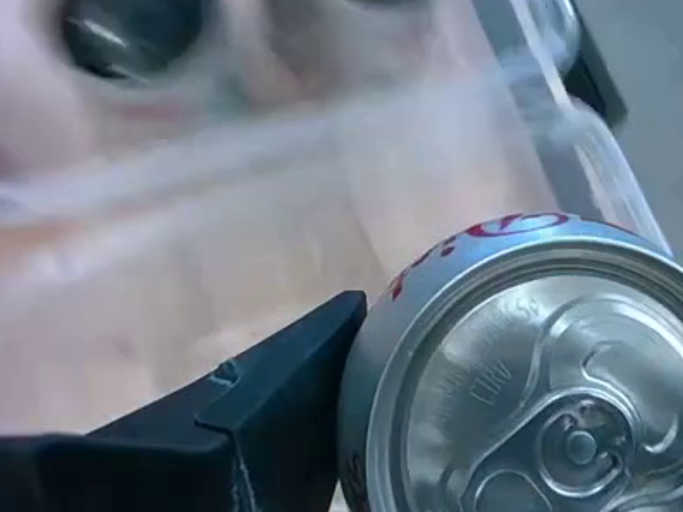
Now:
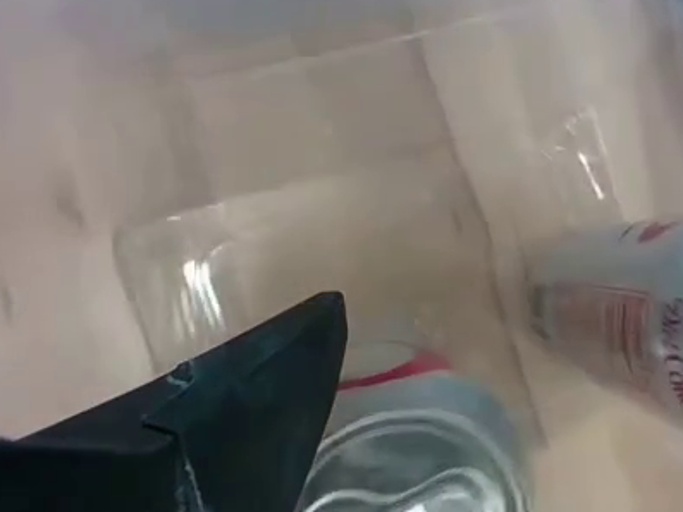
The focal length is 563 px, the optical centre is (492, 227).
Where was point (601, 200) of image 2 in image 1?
hidden
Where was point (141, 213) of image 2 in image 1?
[187, 347]
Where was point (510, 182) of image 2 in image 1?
hidden
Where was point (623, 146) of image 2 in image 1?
hidden
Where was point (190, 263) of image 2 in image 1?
hidden
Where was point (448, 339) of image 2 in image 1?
hidden
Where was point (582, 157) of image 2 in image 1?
hidden
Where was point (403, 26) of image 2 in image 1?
[356, 206]
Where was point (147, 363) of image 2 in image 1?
hidden
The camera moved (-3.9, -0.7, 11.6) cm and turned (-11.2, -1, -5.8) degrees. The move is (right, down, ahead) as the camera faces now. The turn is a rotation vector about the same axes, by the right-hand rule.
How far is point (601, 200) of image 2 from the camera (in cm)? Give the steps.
In image 1: hidden, so can't triangulate
Estimated depth ≈ 26.1 cm
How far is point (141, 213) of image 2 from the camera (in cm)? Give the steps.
In image 1: (187, 347)
Lens distortion: small
Corrected for the turn = (187, 347) rotated by (11.2, 1, 5.8) degrees = (200, 205)
Shift in x = 200 − 141 = 59 px
Pixels from centre = 200 − 492 = -292 px
Depth = (focal length × move right − pixels from centre × move ahead) / shift = (563 × (-3.9) − (-292) × 11.6) / 59 = (-2195.7 − (-3387.2)) / 59 = 1191.5 / 59 = 20.2 cm
